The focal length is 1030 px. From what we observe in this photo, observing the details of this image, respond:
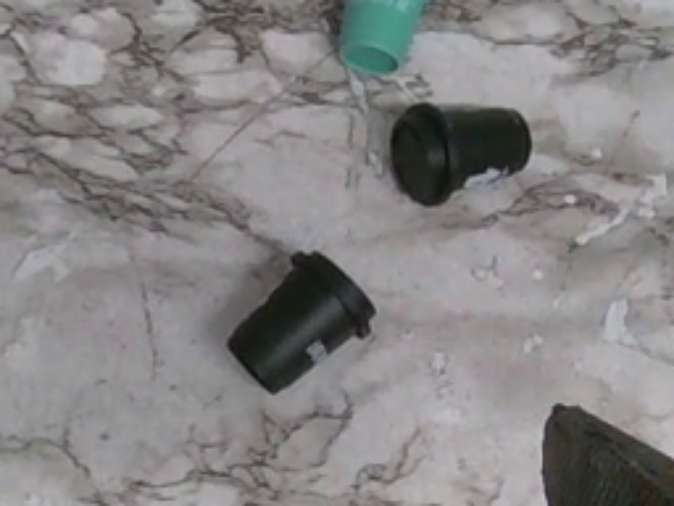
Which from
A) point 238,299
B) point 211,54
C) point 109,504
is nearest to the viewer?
point 109,504

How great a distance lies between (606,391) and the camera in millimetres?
360

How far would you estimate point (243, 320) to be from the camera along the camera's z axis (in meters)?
0.334

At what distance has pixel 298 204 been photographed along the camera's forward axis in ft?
1.230

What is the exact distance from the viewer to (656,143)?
0.405 meters

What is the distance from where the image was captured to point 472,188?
0.383 metres

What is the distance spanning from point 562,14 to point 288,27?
11.1 cm

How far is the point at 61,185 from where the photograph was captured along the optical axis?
36.6 cm

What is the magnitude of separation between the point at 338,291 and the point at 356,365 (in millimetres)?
37

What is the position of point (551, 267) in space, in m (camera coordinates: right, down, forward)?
(0.076, 0.006, 0.377)

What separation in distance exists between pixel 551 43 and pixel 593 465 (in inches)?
12.34

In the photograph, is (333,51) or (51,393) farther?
(333,51)

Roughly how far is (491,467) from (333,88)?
0.154m

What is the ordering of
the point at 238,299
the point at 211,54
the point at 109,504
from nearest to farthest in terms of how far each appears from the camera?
the point at 109,504
the point at 238,299
the point at 211,54

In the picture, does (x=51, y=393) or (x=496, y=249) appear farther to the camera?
(x=496, y=249)

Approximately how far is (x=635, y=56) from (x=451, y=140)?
11.3 cm

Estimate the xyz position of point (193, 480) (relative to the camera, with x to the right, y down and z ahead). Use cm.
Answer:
(-4.7, 7.4, 32.8)

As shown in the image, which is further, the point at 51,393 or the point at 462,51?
the point at 462,51

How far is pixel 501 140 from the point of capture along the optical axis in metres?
0.364

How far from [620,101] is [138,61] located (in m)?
0.187

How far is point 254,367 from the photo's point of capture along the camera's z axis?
0.324 meters

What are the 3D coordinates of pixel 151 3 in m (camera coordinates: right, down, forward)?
(-0.073, -0.097, 0.404)

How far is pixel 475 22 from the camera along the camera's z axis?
0.419 m
